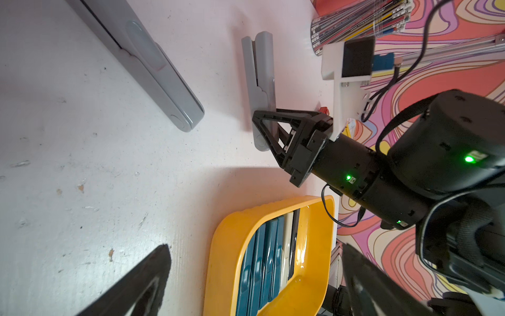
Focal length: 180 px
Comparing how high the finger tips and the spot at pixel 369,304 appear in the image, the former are higher.
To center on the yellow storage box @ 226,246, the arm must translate left.
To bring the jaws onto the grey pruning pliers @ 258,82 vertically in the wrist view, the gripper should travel 6 cm up.
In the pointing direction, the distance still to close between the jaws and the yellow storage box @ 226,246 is 7 cm.
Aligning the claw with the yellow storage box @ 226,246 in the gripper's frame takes 3 cm left and 9 cm down.
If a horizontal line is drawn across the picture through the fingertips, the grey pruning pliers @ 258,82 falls above it.
